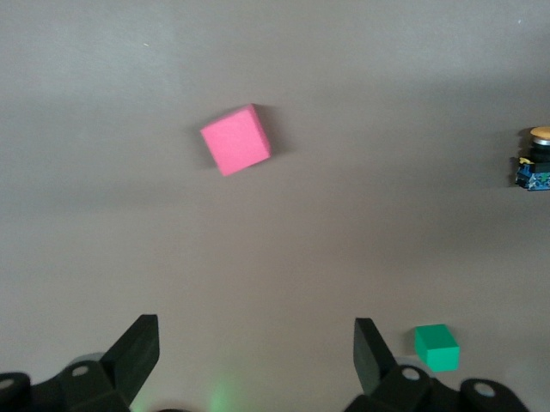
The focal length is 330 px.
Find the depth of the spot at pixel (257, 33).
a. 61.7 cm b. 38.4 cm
b
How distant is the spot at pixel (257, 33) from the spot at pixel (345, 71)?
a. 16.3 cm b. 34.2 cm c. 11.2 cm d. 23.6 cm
c
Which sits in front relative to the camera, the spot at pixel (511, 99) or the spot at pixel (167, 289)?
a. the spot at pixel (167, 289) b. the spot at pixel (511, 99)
b
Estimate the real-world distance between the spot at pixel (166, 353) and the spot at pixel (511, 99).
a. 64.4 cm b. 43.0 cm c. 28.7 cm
a
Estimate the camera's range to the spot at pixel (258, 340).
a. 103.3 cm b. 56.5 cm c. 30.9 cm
b
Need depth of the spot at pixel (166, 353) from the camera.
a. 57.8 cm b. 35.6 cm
a
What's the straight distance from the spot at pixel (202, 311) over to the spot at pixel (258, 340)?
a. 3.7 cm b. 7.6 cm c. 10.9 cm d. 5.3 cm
c
